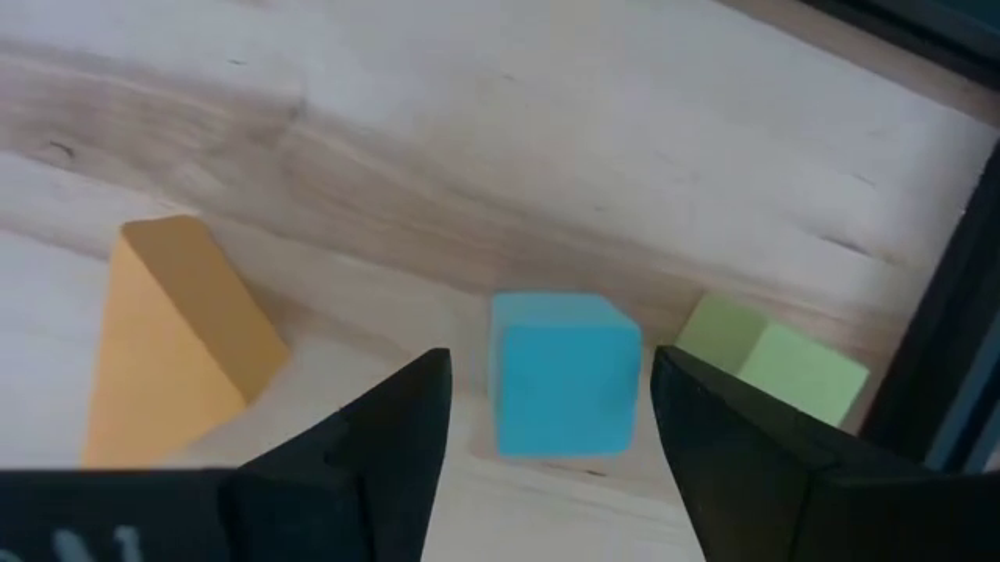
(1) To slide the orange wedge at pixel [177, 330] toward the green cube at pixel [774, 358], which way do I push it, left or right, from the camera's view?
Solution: right
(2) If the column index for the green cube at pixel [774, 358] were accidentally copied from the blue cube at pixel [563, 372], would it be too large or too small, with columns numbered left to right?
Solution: too small
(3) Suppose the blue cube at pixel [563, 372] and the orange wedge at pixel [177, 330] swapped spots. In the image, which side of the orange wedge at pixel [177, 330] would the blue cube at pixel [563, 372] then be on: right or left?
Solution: left
